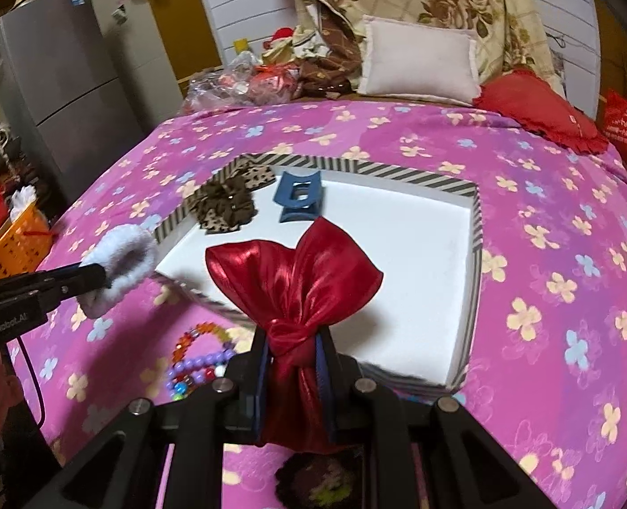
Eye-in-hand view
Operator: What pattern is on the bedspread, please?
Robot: The bedspread has a floral pattern of cream and light blue flowers on a pink and purple background.
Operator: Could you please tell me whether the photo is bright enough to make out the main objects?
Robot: Yes, the scene is lit well enough to make out the main objects clearly.
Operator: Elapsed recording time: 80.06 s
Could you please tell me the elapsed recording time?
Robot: 80.06 s
Operator: The shiny red bow at pixel (297, 270) and the spot at (472, 273): which is further from the camera? Reply in plain English.
Robot: Looks like the spot at (472, 273).
Operator: how far is the spot at (351, 335) from the spot at (300, 84) in real life
In m, please. Reply in plain English.
Robot: roughly 0.896m
Operator: What's the z-distance of the spot at (379, 332) from the camera (m)? Reply in plain English.
Robot: 0.200m from the camera.
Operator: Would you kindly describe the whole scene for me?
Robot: A gripper is holding a shiny red bow above a bed, near a shallow white box that contains a few hair accessories. Beaded bracelets lie on the bedspread beside the box, and another gripper on the left holds a fluffy, pale grey item. Pillows, a plastic bag and a grey cabinet or fridge can be seen in the background.
